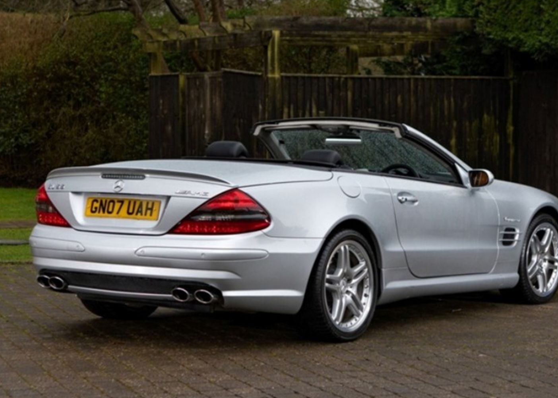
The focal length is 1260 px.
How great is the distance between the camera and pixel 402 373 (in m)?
6.99

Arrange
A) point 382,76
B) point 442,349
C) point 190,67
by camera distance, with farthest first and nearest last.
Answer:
point 190,67
point 382,76
point 442,349

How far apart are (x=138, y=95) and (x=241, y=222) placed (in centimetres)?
1619

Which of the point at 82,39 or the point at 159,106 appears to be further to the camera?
the point at 82,39

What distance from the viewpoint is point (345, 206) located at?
7983 millimetres

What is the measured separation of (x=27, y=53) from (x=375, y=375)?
18.2 meters

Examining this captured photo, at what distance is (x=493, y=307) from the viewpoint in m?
9.85

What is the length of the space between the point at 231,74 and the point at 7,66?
10412 mm

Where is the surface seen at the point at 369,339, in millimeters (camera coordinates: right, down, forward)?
(589, 918, 8213)

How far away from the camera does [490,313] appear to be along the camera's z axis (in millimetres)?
9510

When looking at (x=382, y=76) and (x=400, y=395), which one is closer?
(x=400, y=395)

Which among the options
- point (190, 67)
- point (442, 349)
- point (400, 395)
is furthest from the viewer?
point (190, 67)

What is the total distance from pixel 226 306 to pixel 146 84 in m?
16.2

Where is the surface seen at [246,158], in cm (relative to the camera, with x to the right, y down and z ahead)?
(-22, -28, 869)

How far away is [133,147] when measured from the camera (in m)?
23.1

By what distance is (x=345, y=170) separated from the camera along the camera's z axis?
836 centimetres

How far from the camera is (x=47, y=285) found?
796 cm

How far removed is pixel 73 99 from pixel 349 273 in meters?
16.4

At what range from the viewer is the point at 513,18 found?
48.5 feet

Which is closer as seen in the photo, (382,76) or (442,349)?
(442,349)

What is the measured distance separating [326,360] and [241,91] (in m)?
7.65

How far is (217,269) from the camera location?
7324 mm

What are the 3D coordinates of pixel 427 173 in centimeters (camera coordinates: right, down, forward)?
(114, -20, 965)
